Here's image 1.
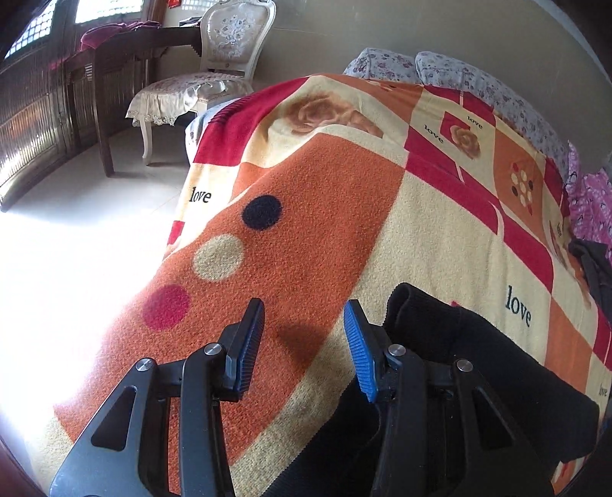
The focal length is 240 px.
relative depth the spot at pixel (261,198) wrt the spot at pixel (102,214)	-632 mm
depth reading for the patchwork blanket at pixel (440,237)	186 mm
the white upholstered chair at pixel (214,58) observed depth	921 mm
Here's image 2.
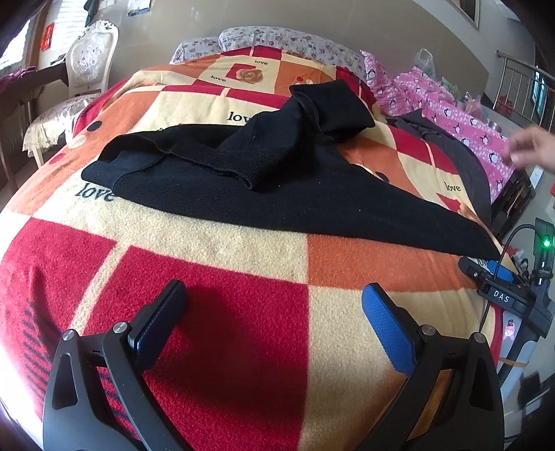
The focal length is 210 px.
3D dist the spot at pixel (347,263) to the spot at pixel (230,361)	111 mm
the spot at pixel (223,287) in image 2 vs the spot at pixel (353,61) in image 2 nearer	The spot at pixel (223,287) in image 2
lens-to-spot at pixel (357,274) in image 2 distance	151 mm
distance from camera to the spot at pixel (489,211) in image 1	204 mm
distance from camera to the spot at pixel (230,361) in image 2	90 mm
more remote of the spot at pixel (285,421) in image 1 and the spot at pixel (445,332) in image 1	The spot at pixel (445,332) in image 1
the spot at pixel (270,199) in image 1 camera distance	183 mm
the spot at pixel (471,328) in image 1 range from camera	124 mm
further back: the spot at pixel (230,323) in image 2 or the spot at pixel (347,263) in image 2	The spot at pixel (347,263) in image 2
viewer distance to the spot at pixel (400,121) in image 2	773 mm
